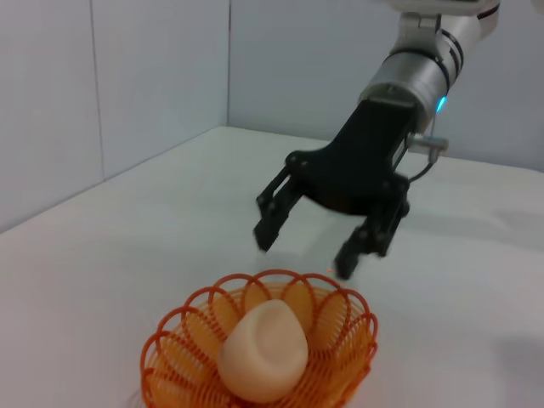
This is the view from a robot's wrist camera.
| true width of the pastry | 63 millimetres. |
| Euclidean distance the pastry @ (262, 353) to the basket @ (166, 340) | 64 millimetres. |
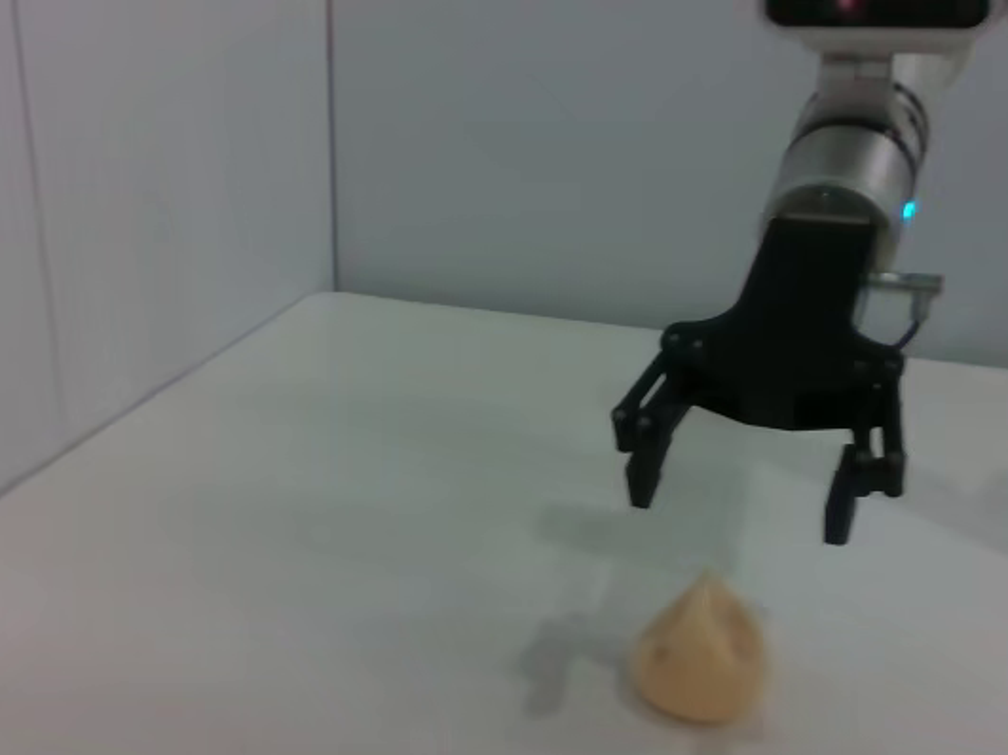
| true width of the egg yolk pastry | 53 millimetres. |
